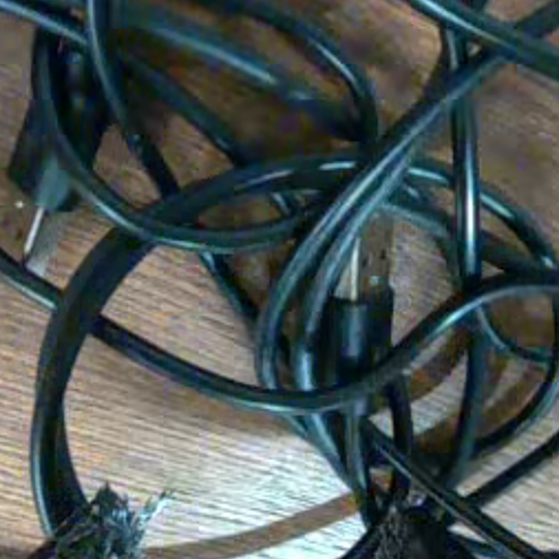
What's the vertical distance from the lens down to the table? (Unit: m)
0.120
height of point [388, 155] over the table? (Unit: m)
0.018
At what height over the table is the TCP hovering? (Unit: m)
0.037
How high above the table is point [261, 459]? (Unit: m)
0.000
